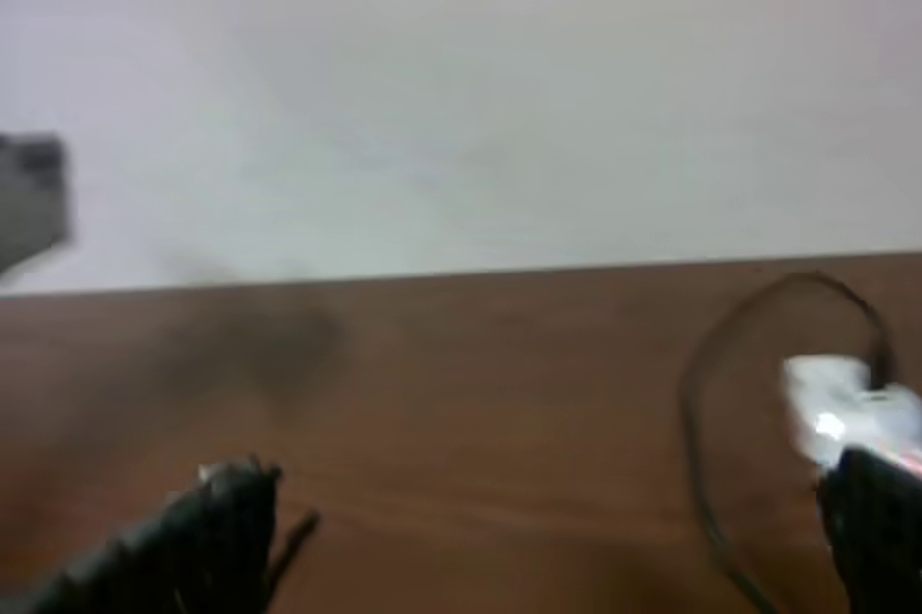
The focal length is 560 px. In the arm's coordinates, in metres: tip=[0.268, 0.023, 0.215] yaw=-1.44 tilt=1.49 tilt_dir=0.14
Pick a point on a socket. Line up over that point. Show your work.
Socket: at (851, 418)
Spot straight below the gripper: below the image
Error right in the image ~ 0.163 m
Error up in the image ~ 0.185 m
Image right, in the arm's axes = (cos(yaw), sin(yaw)) = (cos(-1.44), sin(-1.44)) = (0.130, -0.991)
Image up, in the arm's axes = (-sin(yaw), cos(yaw)) = (0.991, 0.130)
Move = error right * image right + error up * image up = 0.163 * (0.130, -0.991) + 0.185 * (0.991, 0.130) = (0.205, -0.137) m
New position = tip + move = (0.268, 0.023) + (0.205, -0.137) = (0.473, -0.114) m
Distance to move = sqrt(0.205**2 + (-0.137)**2) = 0.247 m
Lined up to begin with (within 0.02 m)? 0.247 >= 0.02, so no
